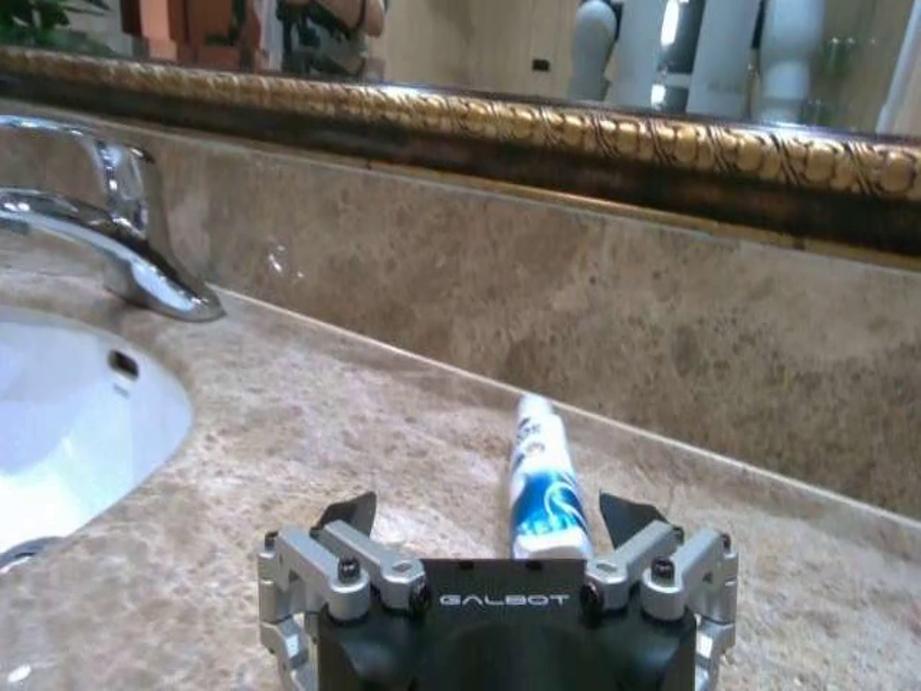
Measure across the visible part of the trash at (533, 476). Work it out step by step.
True span: about 3.4 cm
Edges: (509, 478), (575, 475)
Span in the image = sqrt((575 - 509)^2 + (478 - 475)^2) = 66 px
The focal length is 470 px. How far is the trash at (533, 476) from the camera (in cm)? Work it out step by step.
Distance = focal length * true span / span in the image = 470 * 3.4 / 66 = 24.2 cm
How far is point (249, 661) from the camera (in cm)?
18.0
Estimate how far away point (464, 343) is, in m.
0.42
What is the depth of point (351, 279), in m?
0.46
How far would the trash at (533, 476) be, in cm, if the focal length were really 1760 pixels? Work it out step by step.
Distance = focal length * true span / span in the image = 1760 * 3.4 / 66 = 90.7 cm
